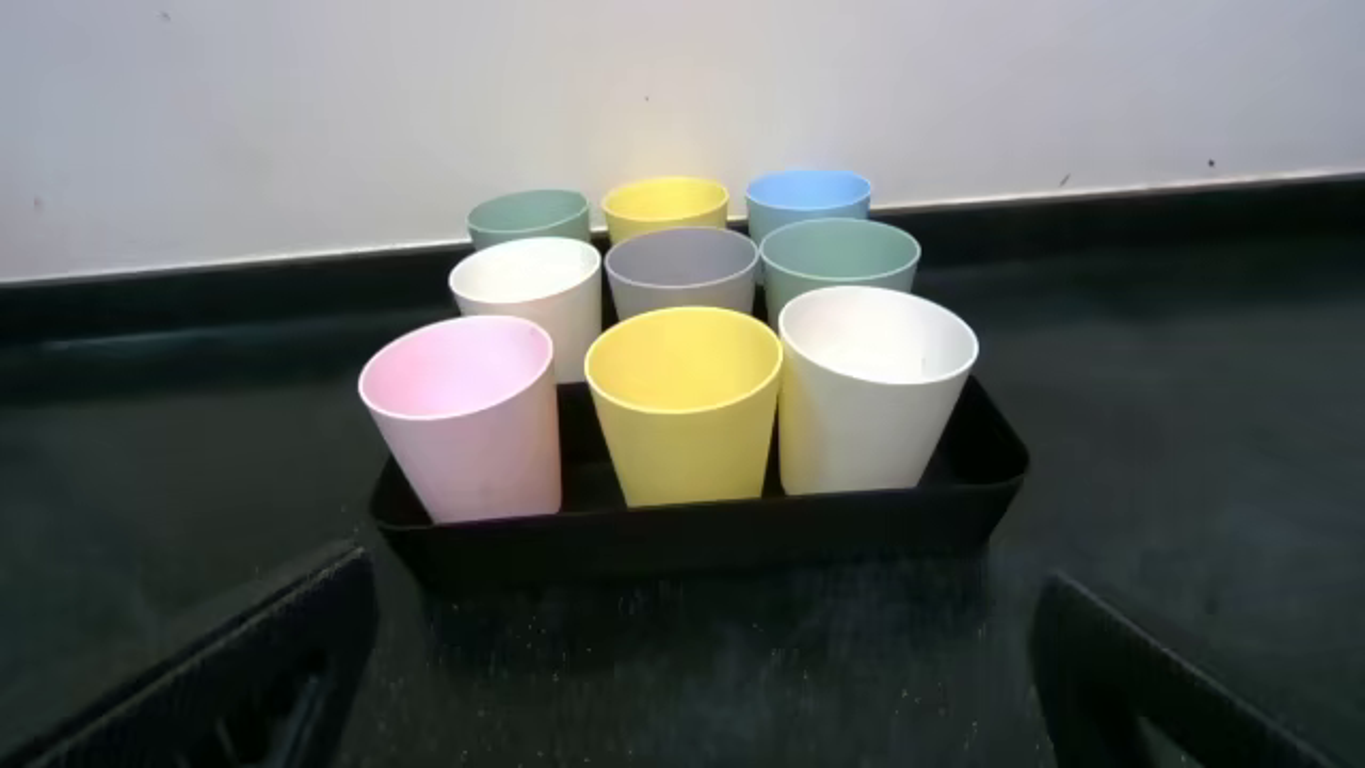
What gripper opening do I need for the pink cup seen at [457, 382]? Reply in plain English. Just about 6.3 cm.
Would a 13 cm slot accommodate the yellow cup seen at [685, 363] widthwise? yes
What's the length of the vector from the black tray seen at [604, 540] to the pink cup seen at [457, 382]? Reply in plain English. Looks like 8.8 cm.
